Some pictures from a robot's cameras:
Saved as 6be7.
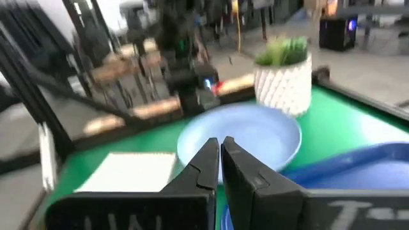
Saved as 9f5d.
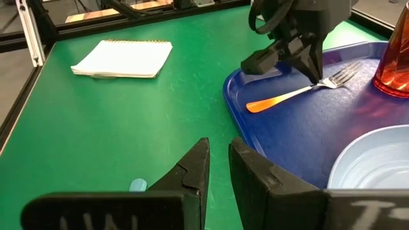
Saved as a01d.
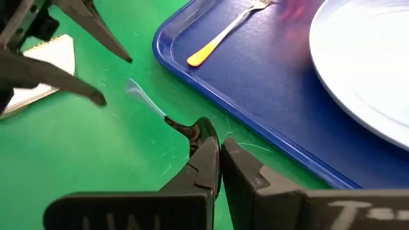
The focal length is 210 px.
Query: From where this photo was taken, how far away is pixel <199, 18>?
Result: approx. 13.3 inches
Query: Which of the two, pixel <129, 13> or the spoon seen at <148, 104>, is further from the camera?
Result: pixel <129, 13>
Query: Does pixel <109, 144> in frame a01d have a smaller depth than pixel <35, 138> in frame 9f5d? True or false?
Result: true
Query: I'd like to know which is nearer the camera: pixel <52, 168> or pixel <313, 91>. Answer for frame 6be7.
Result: pixel <52, 168>
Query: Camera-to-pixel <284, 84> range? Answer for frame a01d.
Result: approx. 9.9 inches
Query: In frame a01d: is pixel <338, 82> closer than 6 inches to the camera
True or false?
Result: false
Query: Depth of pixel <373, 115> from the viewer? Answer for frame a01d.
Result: approx. 8.1 inches
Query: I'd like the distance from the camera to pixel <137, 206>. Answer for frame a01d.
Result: approx. 1.3 inches
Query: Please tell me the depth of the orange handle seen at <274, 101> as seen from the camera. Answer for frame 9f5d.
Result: approx. 12.7 inches
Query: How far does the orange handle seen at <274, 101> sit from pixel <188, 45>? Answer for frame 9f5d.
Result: approx. 9.6 inches
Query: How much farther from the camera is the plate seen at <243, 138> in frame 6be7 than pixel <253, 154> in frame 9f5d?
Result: 14.6 inches
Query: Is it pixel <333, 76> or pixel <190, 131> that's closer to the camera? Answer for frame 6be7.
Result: pixel <190, 131>
